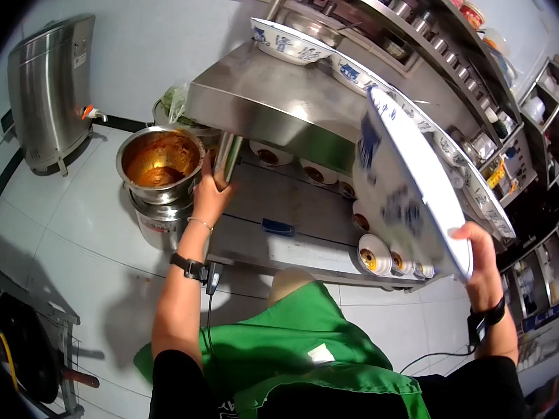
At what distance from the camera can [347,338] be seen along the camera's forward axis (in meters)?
0.44

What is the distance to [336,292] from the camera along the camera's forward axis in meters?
1.05

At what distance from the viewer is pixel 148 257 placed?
774mm

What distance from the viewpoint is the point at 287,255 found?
2.788 ft

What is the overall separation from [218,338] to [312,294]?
0.852 ft

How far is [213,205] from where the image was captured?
16.58 inches

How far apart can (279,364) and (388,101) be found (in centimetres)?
55.3

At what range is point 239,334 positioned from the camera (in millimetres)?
421

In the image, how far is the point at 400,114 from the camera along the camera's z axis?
0.873 feet

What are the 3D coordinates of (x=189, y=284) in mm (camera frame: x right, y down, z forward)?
(-169, 139, 362)

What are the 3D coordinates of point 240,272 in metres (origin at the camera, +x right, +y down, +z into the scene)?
(-0.177, 0.284, 0.928)

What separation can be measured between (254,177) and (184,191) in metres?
0.41

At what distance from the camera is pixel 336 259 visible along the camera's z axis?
0.93 m

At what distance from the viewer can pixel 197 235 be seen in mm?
394

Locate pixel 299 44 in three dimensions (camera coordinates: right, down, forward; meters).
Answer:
(0.044, -0.418, 0.423)

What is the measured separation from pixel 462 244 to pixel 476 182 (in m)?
0.44
